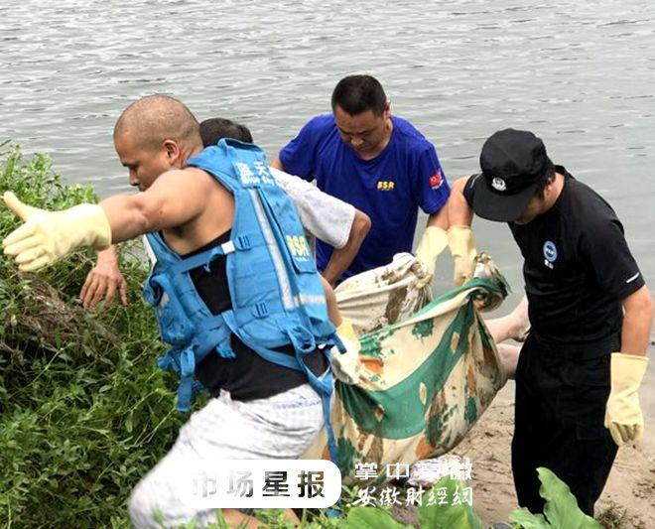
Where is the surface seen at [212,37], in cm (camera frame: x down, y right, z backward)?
(-318, -161, -1518)

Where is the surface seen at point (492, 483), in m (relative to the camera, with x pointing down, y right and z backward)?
(1.07, 0.80, -5.27)

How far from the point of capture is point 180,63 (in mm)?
13797

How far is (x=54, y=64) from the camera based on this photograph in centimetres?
1371

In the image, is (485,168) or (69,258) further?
(69,258)

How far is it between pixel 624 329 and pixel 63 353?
2117mm

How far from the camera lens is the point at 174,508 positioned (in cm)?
314

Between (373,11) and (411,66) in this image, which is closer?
(411,66)

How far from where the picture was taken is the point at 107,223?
2.79 m

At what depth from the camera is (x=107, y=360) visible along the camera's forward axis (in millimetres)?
4305

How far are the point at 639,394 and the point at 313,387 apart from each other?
344 cm

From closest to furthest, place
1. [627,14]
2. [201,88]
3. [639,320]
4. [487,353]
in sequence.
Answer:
[639,320] → [487,353] → [201,88] → [627,14]

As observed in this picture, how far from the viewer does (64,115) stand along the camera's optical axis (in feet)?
38.5

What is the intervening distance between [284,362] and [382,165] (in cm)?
200

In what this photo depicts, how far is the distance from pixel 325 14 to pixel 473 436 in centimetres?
1175

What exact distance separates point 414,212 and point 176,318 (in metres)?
2.18

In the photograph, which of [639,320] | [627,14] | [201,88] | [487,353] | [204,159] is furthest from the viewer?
[627,14]

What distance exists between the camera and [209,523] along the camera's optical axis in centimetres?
301

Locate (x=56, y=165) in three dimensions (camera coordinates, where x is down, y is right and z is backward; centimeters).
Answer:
(-93, -255, -1018)

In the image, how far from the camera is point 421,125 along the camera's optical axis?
11.2 m

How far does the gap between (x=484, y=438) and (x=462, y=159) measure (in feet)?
16.1

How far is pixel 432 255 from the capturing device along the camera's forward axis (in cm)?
468
